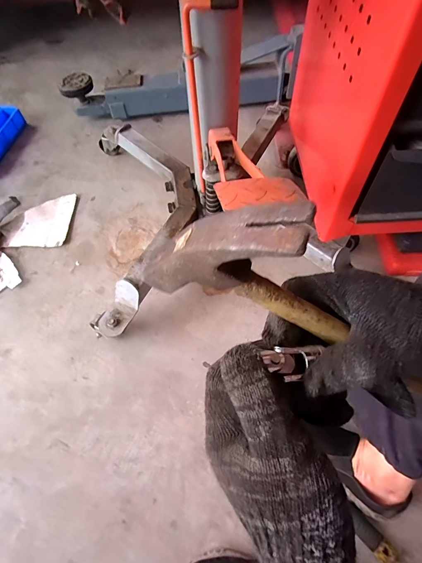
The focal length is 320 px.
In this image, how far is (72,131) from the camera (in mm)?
1206

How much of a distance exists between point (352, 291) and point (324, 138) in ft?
2.645

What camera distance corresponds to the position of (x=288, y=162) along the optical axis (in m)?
1.000

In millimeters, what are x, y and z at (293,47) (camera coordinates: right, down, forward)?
(271, -770, 1046)

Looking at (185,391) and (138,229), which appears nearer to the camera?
(185,391)

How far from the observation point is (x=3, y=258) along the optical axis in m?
0.895

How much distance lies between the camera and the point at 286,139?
1.078 metres

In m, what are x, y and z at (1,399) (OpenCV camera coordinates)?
(-0.467, 0.263, 0.706)

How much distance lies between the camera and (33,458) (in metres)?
0.644

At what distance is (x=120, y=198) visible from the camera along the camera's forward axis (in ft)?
3.347

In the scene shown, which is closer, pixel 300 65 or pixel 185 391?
pixel 185 391

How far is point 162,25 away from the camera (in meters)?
1.526

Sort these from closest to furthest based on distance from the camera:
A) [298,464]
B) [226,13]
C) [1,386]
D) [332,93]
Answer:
1. [298,464]
2. [226,13]
3. [1,386]
4. [332,93]

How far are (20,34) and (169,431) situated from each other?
2.085 metres

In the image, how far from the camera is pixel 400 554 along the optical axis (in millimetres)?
547

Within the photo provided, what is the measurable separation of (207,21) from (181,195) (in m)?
0.386

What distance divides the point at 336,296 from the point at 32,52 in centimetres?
203.8

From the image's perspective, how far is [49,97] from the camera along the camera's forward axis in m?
1.309

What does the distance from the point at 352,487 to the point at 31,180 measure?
1218mm

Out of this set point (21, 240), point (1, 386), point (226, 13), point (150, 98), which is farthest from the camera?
point (150, 98)

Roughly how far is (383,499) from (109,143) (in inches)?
45.45

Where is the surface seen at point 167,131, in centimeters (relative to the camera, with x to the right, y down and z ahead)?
(-16.1, -55.4, 116.8)

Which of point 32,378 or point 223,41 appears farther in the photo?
point 32,378
